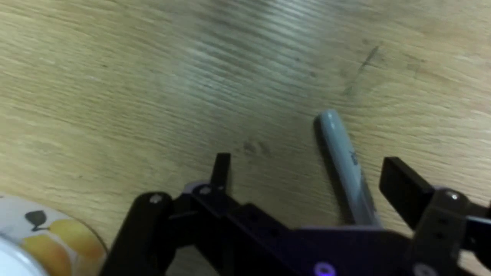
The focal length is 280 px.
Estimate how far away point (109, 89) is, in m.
0.186
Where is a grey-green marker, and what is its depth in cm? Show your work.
Position in the image: (335, 134)
Edges: (338, 174), (360, 166)
Size in the image = sqrt((360 - 338)**2 + (174 - 166)**2) = 23 px
True size ~ 1.4 cm
Depth = focal length * true size / size in the image = 280 * 1.4 / 23 = 17.0 cm
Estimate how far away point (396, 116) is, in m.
0.199
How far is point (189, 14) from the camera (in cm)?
19.3
